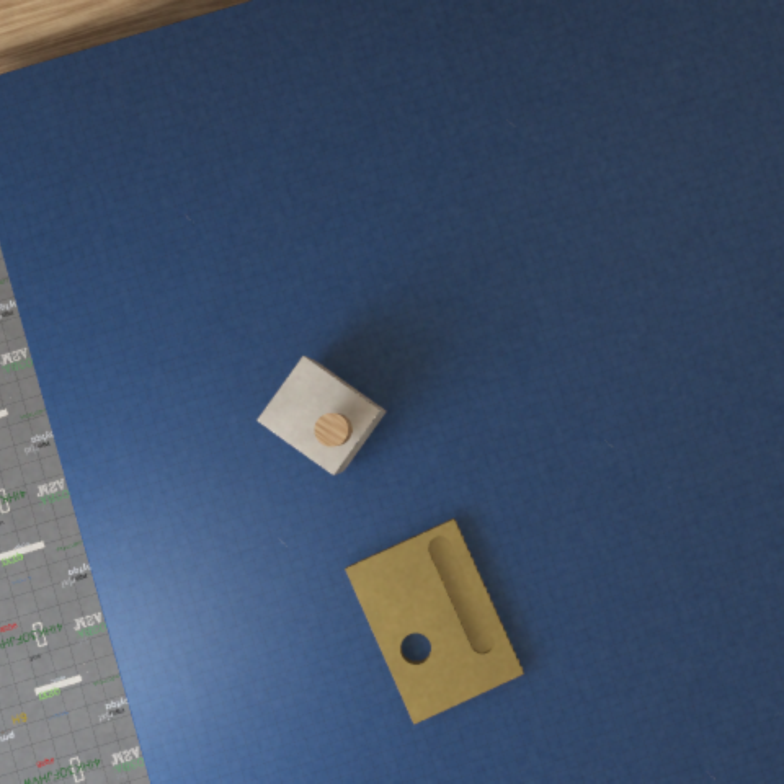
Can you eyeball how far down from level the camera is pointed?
84°.

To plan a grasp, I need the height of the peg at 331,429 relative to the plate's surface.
0.03 meters.

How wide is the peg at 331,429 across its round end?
0.03 meters.

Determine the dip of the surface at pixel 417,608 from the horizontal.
0°.

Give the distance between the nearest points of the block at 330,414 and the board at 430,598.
0.09 meters.

